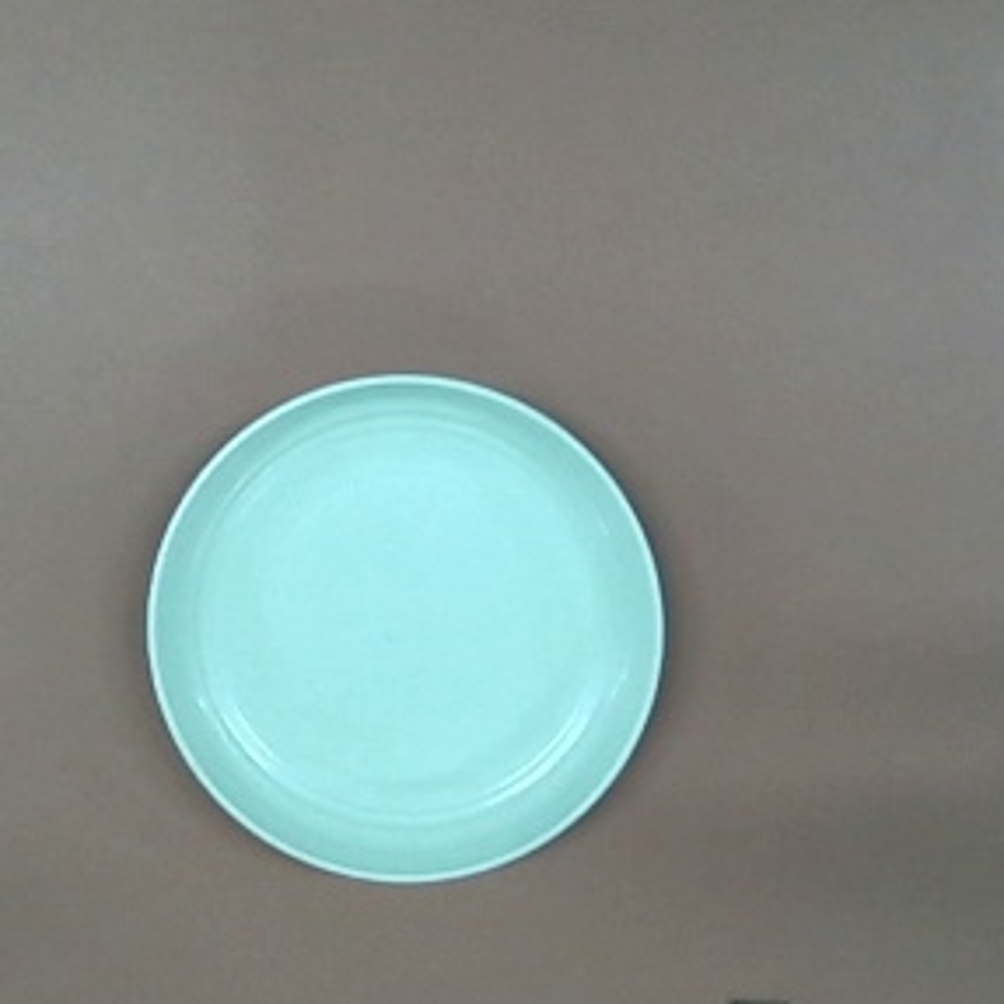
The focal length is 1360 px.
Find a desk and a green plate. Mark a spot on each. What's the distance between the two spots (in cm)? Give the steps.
Desk: at (977, 113), depth ~ 51.7 cm
Green plate: at (407, 631), depth ~ 54.2 cm
Gap across the image ~ 29.7 cm
Depth gap = 54.2 - 51.7 = 2.5 cm
Straight-line distance = sqrt(gap across the image**2 + depth gap**2) = sqrt(29.7**2 + 2.5**2) = 29.8 cm
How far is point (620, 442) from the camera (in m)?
0.536
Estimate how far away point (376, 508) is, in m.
0.535
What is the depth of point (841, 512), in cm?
53.7
